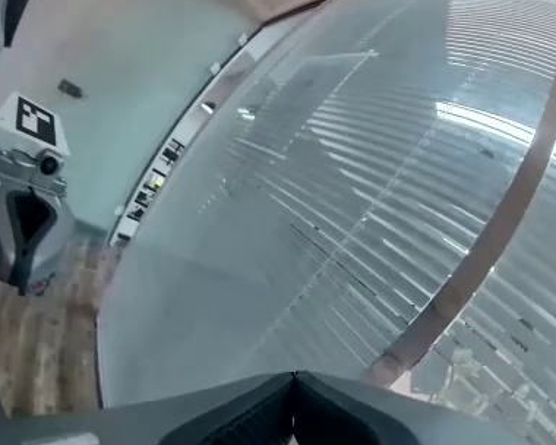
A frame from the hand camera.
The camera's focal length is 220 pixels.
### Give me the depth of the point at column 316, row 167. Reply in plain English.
Roughly 45.5 centimeters.

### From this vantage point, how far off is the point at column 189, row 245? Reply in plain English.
About 64.5 centimeters from the camera.

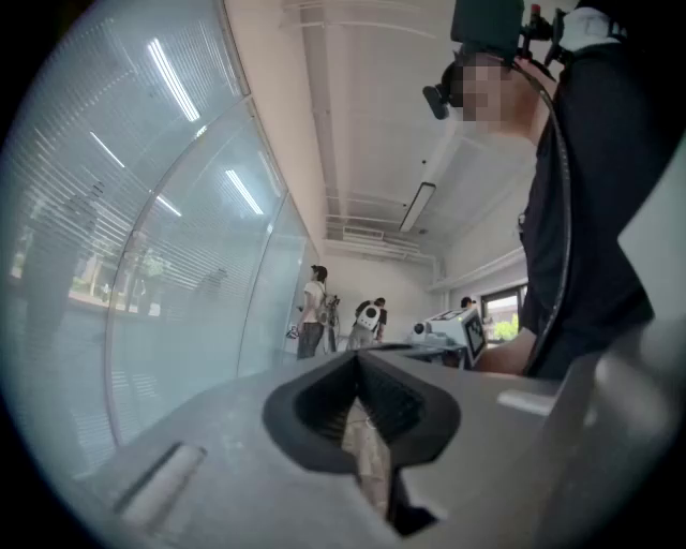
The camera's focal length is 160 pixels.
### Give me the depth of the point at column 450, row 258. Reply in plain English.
Roughly 333.4 centimeters.

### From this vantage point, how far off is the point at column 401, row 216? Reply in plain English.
About 321.5 centimeters from the camera.

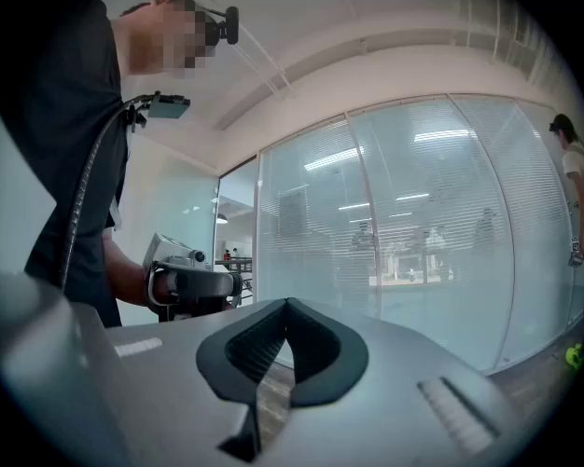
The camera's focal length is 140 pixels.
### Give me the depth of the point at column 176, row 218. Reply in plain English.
Roughly 150.0 centimeters.

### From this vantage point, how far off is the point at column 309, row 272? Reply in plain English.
About 110.4 centimeters from the camera.

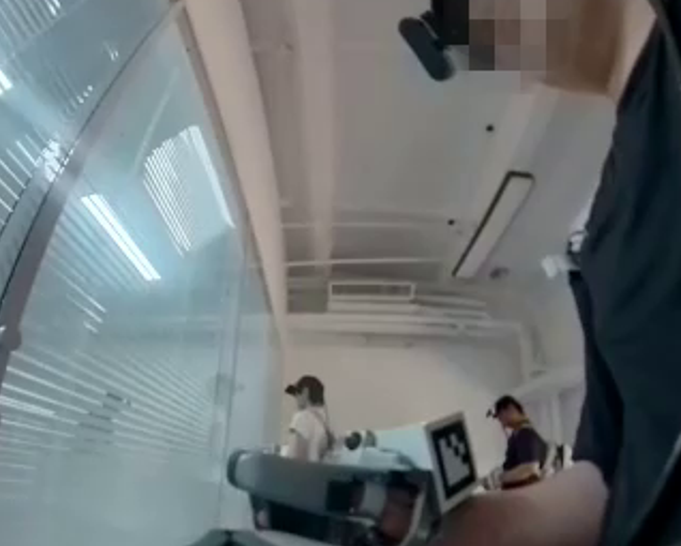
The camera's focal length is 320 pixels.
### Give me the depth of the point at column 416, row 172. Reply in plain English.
Roughly 288.5 centimeters.

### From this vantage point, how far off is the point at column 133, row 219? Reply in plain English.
About 59.1 centimeters from the camera.

